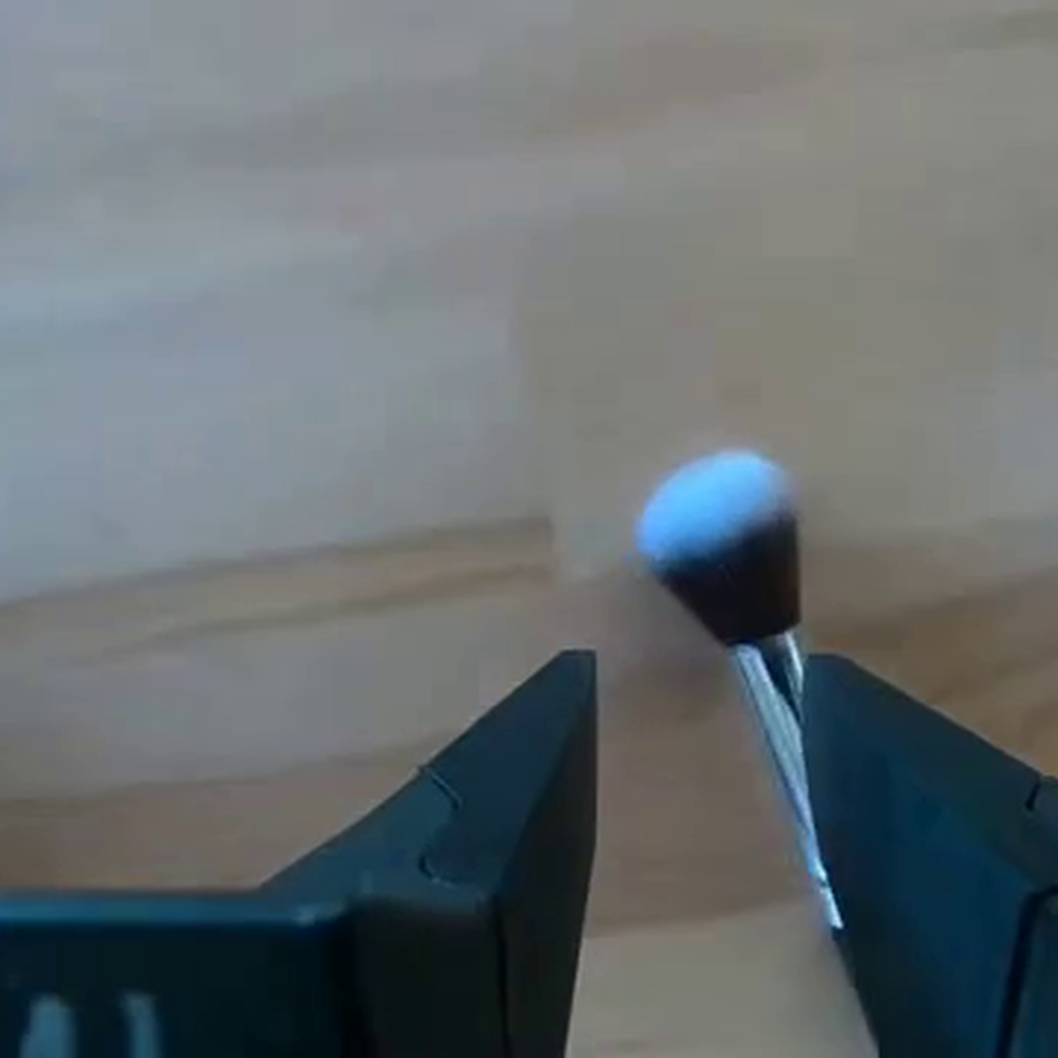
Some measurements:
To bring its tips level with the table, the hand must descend 1.3 inches.
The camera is 5.4 inches above the table.
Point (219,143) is 0.0 inches above the table.
